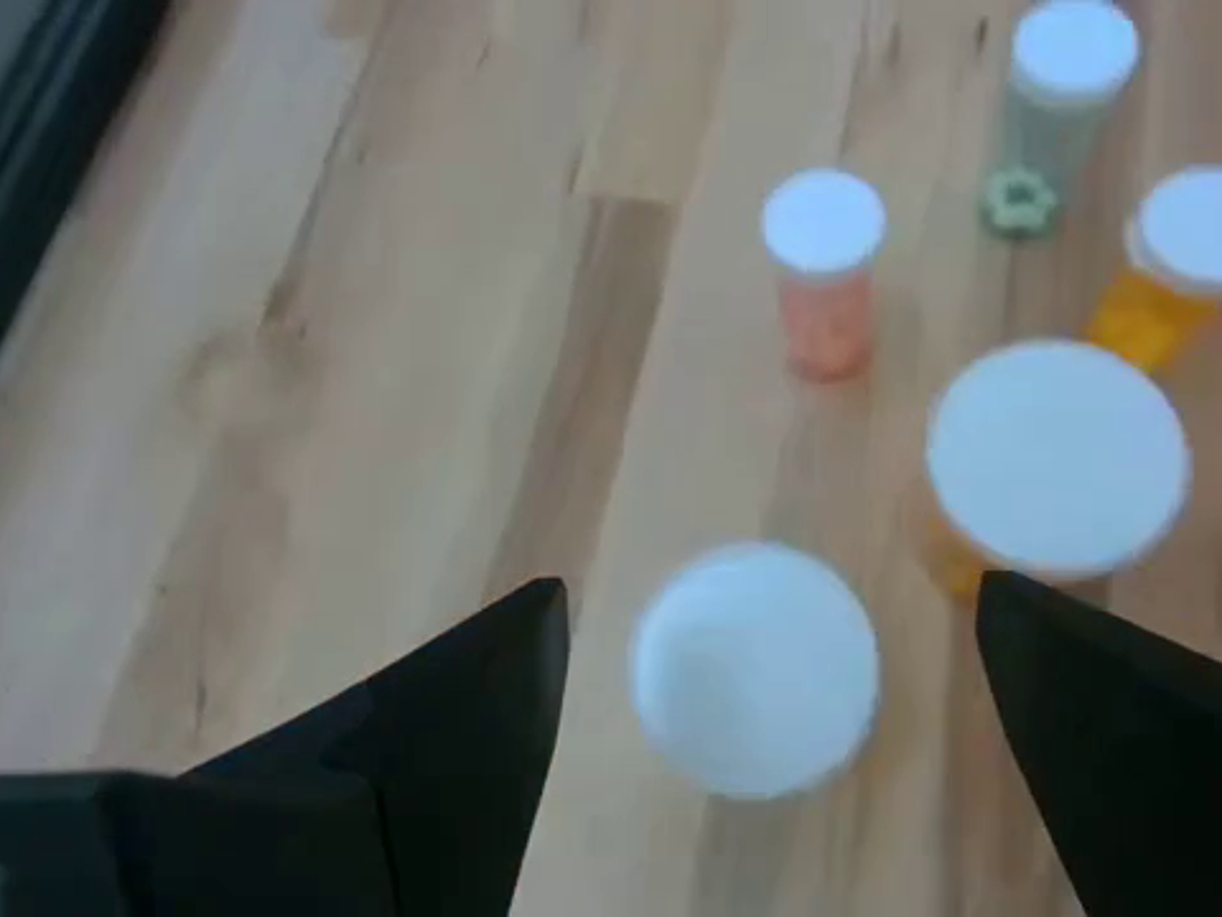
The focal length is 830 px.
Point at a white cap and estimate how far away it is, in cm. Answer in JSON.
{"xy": [1055, 429], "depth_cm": 15.1}
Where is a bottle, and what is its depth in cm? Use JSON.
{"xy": [1207, 225], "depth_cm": 16.4}
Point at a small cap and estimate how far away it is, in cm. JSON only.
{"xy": [823, 205], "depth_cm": 17.9}
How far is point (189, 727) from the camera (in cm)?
23.0
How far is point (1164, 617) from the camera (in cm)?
20.0
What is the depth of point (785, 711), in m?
0.145
